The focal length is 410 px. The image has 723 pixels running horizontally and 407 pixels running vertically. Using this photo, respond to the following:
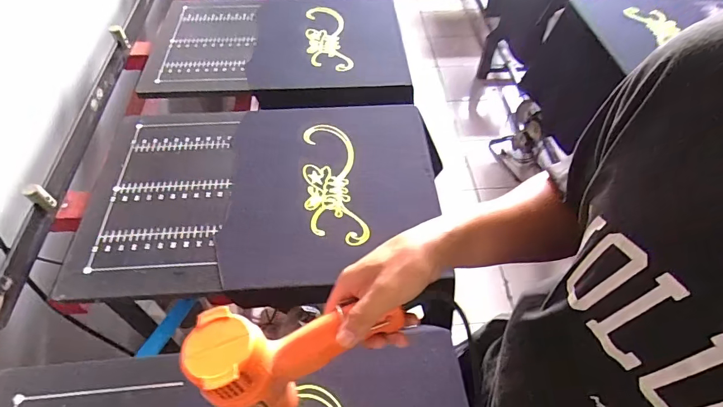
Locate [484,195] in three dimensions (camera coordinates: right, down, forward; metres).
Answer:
(0.581, -0.036, 1.955)

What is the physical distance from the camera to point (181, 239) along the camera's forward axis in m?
0.677

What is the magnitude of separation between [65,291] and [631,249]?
712 millimetres

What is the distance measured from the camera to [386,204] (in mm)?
732

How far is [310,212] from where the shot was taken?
713 millimetres

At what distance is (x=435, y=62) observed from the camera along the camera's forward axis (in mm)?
2672

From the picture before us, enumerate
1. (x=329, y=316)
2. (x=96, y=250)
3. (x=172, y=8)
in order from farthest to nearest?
(x=172, y=8), (x=96, y=250), (x=329, y=316)

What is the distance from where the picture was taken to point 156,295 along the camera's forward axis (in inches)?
24.36

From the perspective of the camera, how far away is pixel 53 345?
0.826 m

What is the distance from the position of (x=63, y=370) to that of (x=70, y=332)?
0.355 m

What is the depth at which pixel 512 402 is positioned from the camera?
42.1cm

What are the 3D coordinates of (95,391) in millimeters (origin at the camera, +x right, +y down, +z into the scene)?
(-342, 242, 533)

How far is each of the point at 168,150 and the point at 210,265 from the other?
289mm

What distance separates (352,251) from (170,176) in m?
0.368

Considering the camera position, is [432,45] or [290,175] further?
[432,45]

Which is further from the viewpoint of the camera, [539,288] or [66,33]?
[66,33]

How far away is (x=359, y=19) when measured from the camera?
1.211m

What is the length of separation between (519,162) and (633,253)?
1863mm

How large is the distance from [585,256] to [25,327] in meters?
0.973

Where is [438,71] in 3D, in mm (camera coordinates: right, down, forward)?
(488, -830, 2618)

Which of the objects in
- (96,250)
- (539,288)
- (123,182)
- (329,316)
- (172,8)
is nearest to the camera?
(329,316)

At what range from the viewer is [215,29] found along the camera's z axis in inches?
42.89

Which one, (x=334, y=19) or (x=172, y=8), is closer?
(x=334, y=19)
